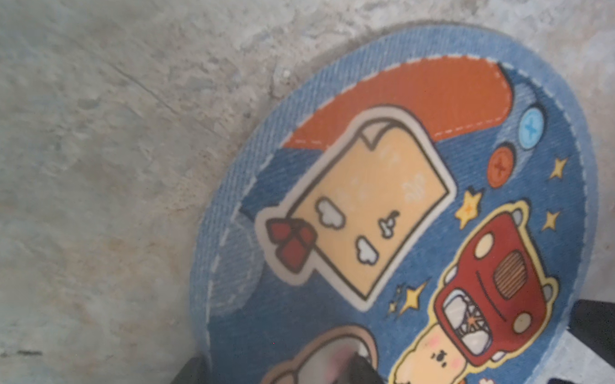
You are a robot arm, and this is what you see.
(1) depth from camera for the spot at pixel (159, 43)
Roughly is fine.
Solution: about 6 cm
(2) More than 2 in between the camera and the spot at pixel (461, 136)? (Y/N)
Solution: Y
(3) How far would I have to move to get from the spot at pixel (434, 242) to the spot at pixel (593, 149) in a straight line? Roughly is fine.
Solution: about 8 cm
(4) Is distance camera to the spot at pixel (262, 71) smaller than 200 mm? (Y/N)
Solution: Y
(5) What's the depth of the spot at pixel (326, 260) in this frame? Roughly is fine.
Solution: about 9 cm
